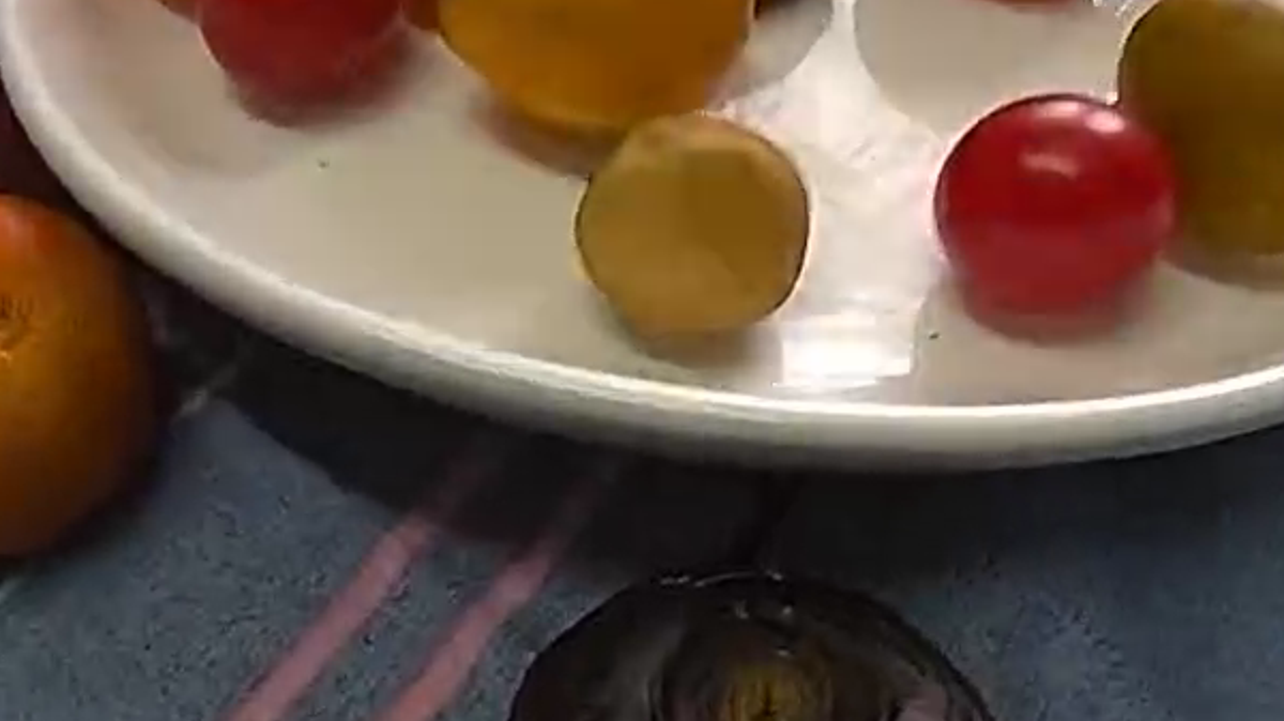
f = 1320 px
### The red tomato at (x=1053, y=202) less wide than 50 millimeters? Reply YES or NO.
YES

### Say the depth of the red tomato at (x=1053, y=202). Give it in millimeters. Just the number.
149

